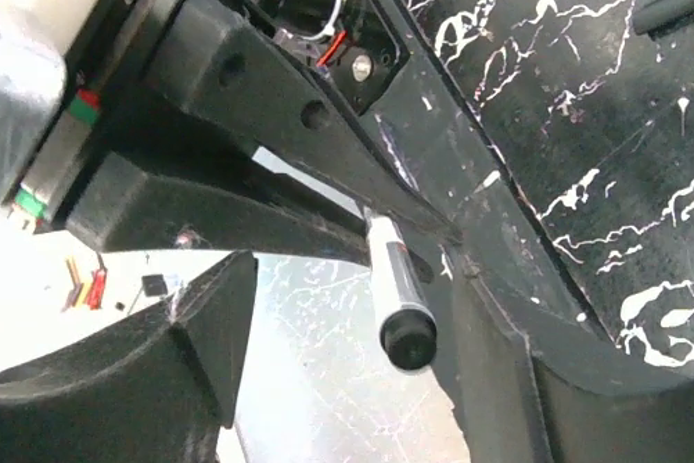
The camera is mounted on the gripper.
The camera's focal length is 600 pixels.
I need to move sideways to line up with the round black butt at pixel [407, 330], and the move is 1.2 centimetres right.
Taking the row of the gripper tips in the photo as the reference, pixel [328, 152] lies above it.
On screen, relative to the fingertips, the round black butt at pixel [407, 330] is lower.
